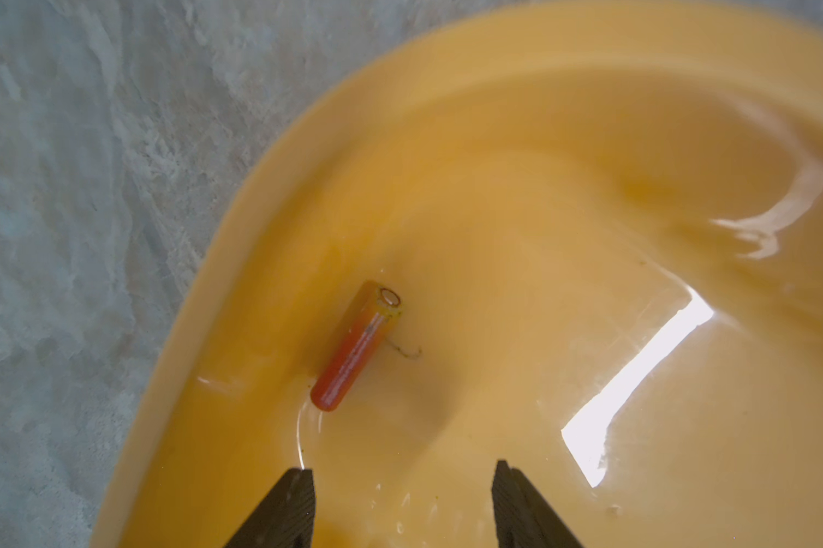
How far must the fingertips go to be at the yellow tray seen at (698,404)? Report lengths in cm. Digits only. 8
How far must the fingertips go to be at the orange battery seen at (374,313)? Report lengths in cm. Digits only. 4
